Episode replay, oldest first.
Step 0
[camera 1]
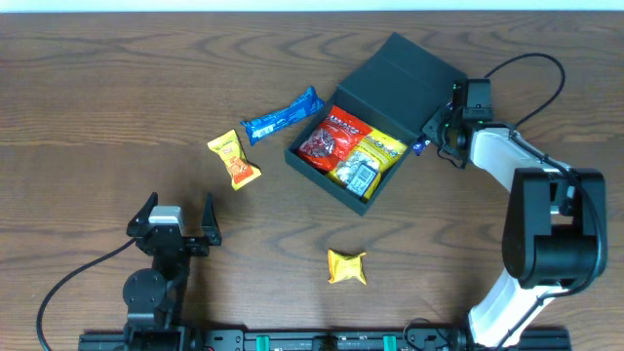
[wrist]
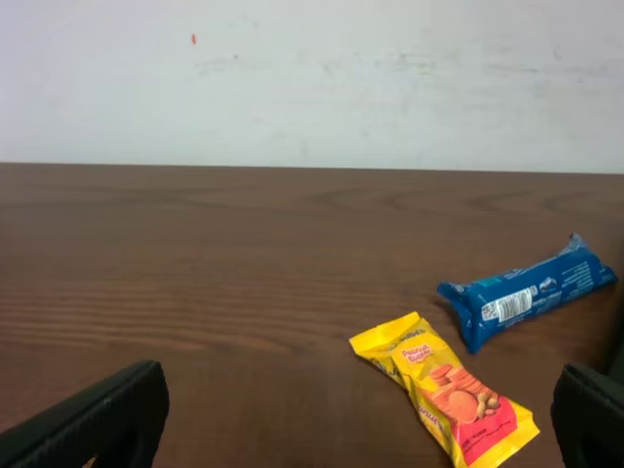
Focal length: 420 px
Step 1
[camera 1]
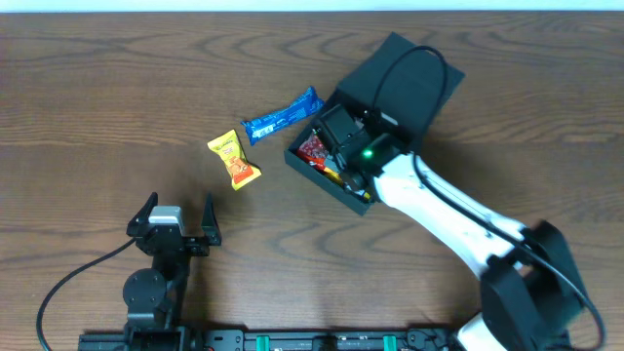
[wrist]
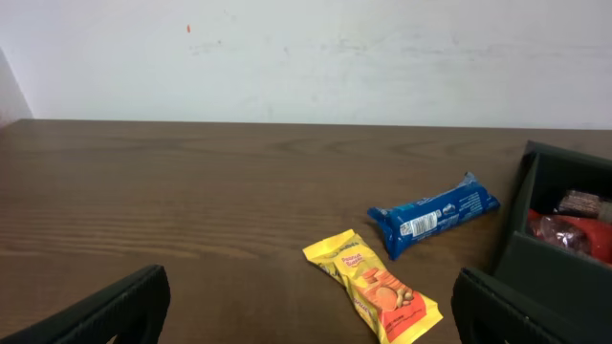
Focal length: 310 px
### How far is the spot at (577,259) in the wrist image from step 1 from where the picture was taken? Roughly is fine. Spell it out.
twenty-two centimetres

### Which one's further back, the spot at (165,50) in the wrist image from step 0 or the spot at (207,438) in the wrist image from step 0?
the spot at (165,50) in the wrist image from step 0

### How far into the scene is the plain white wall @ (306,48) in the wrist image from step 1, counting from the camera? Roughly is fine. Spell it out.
fifty-five centimetres

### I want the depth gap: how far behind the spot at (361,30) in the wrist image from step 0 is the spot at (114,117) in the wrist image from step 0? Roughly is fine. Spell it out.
nine centimetres

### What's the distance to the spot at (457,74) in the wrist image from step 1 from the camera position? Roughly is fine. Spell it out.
fifty-seven centimetres

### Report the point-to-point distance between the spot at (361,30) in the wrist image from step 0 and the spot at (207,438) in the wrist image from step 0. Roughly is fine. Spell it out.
forty-seven centimetres

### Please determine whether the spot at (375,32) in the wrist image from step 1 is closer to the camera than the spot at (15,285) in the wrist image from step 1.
no

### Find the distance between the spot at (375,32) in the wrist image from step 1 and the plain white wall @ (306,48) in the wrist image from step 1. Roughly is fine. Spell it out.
twelve centimetres

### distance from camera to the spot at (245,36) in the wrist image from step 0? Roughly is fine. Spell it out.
fifty-three centimetres

